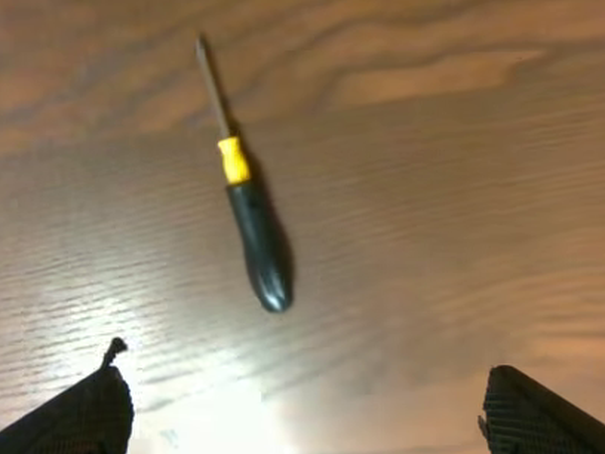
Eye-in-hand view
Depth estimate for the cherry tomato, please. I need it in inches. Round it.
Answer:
I don't see a cherry tomato.
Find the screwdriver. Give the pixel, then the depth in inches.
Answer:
x=246, y=218, 10 inches
